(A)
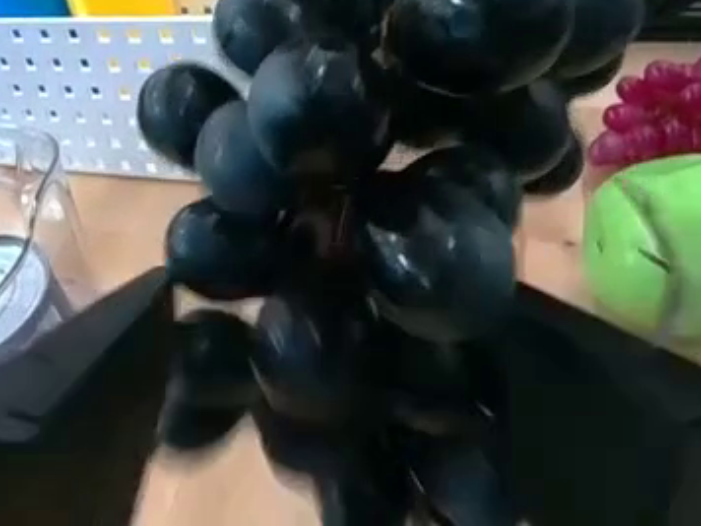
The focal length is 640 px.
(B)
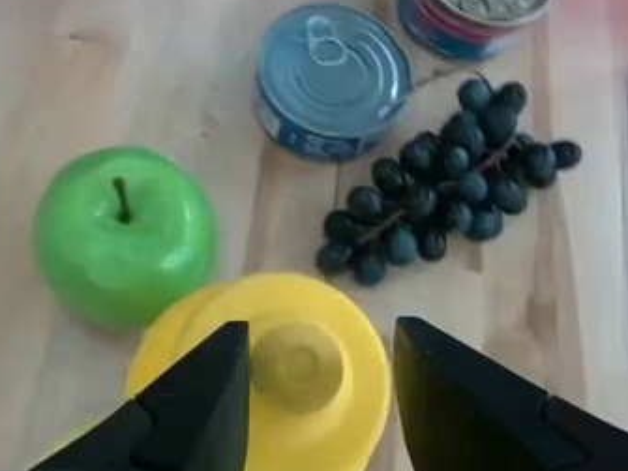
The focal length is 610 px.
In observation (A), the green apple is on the right.
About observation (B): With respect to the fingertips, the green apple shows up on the left side of the frame.
